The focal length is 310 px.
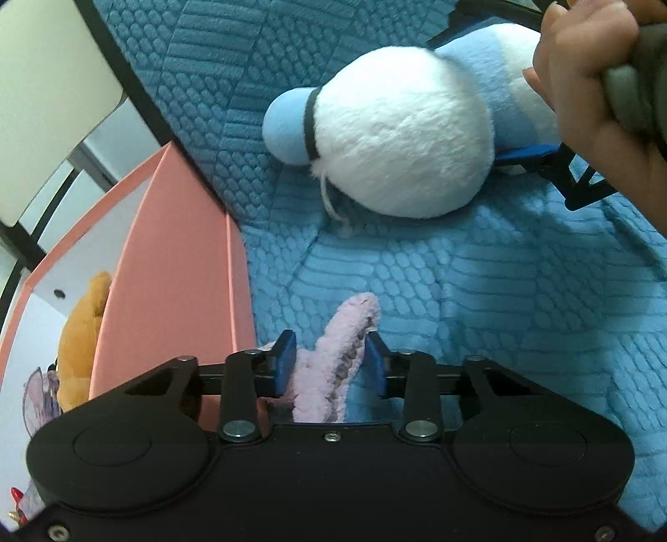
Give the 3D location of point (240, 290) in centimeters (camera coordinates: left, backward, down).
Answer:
(7.7, -24.6, 1.3)

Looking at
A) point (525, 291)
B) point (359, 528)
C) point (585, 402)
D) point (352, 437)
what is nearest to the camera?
point (359, 528)

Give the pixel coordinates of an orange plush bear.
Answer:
[79, 325]

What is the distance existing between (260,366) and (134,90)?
0.903 feet

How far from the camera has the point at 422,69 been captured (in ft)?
0.554

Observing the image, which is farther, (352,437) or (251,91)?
(251,91)

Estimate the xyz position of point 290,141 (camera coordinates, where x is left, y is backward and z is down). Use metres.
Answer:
(0.035, -0.228, -0.104)

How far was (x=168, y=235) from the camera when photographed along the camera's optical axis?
0.186 metres

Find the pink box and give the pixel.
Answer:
(166, 271)

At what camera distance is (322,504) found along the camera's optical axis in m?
0.042

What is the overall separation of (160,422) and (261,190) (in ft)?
0.843

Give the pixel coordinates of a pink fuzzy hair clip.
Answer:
[333, 346]

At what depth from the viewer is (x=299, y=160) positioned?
238mm

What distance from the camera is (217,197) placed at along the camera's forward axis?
0.287 m

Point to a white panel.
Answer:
(42,84)

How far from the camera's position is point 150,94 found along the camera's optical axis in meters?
0.202

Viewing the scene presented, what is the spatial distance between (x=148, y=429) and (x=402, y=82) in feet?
0.709

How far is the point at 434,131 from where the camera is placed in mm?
178

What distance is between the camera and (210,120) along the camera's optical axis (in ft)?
0.769

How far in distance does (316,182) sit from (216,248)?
107 mm

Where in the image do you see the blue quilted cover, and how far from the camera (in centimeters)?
[500, 292], 17.3 centimeters

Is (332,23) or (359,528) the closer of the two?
(359,528)
